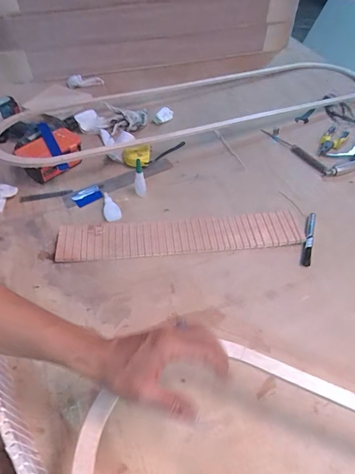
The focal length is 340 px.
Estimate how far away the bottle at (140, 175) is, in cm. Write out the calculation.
Endpoints: (136, 159), (142, 197)
Physical span ≈ 8.7 cm
Span in pixels = √((142 - 136)² + (197 - 159)²) = 38 px
Depth = focal length · physical span / span in pixels = 340 · 8.7 / 38 = 77.8 cm
